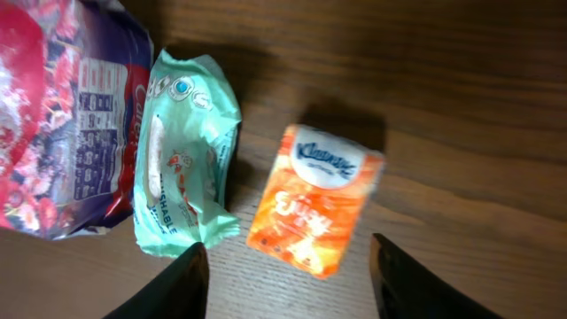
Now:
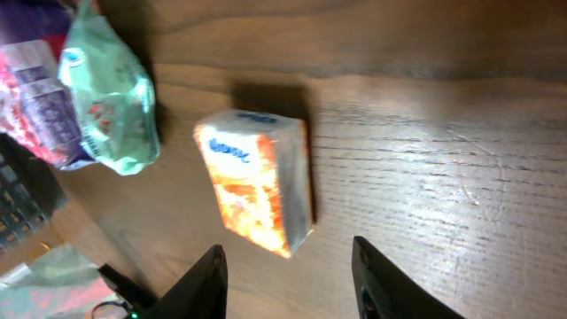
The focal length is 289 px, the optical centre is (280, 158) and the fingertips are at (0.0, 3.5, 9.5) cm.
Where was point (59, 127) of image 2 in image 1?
[89, 176]
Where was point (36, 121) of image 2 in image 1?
[65, 163]
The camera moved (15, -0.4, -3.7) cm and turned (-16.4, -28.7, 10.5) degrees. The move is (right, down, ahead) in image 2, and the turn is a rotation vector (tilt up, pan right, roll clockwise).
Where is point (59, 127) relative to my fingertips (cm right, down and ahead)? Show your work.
In image 1: (89, 176)
Lens distortion: small
With the camera's turn undone = (89, 176) rotated by (16.4, 28.7, -10.5) degrees = (253, 112)
Shift in x = 253 - 59 = 194 px
Pixels from centre = 253 - 280 = -27 px
Depth = (focal length * move right - pixels from centre * move ahead) / shift = (289 * 15 - (-27) * (-3.7)) / 194 = (4335 - 99.9) / 194 = 4235.1 / 194 = 21.8 cm
Right of the camera: about -16.9 cm
Down from the camera: about -2.4 cm
From the fingertips = (right, down, depth) - fingertips = (-16.9, -2.4, 21.8) - (0.0, 3.5, 9.5) = (-16.9, -5.9, 12.3) cm
Is that point where the fingertips would close? no
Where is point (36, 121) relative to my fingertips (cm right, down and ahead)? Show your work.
In image 1: (65, 163)
Lens distortion: small
With the camera's turn undone = (65, 163) rotated by (16.4, 28.7, -10.5) degrees = (234, 105)
Shift in x = 234 - 36 = 198 px
Pixels from centre = 234 - 280 = -46 px
Depth = (focal length * move right - pixels from centre * move ahead) / shift = (289 * 15 - (-46) * (-3.7)) / 198 = (4335 - 170.2) / 198 = 4164.8 / 198 = 21.0 cm
Right of the camera: about -18.0 cm
Down from the camera: about -2.7 cm
From the fingertips = (right, down, depth) - fingertips = (-18.0, -2.7, 21.0) - (0.0, 3.5, 9.5) = (-18.0, -6.2, 11.5) cm
Is that point where the fingertips would close? no
